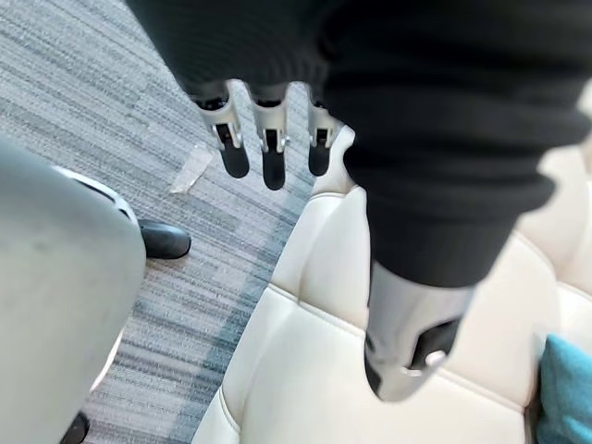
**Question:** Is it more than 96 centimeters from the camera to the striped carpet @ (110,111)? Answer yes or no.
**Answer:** no

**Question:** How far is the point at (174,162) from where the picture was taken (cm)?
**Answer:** 58.1 centimeters

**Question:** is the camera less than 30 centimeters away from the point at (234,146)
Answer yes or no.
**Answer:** yes

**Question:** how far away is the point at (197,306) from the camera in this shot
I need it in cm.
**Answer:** 58.2 centimeters

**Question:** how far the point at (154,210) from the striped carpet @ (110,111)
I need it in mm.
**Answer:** 206 millimeters

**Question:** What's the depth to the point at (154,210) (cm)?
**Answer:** 56.1 centimeters

